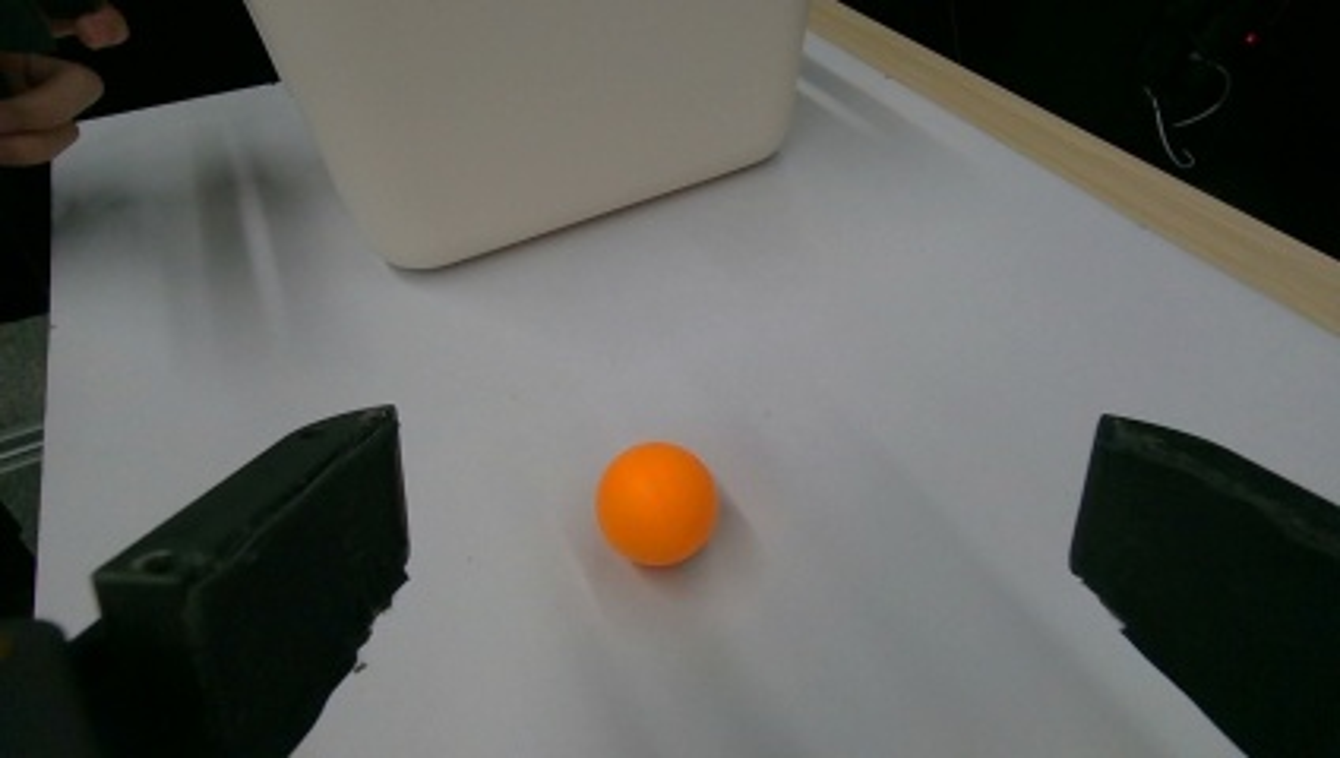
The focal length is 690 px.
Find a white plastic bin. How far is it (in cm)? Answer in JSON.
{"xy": [538, 108], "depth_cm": 29.7}
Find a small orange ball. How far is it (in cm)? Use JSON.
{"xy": [655, 503], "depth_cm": 21.1}
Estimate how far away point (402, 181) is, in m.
0.291
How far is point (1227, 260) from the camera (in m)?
0.356
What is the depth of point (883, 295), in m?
0.322
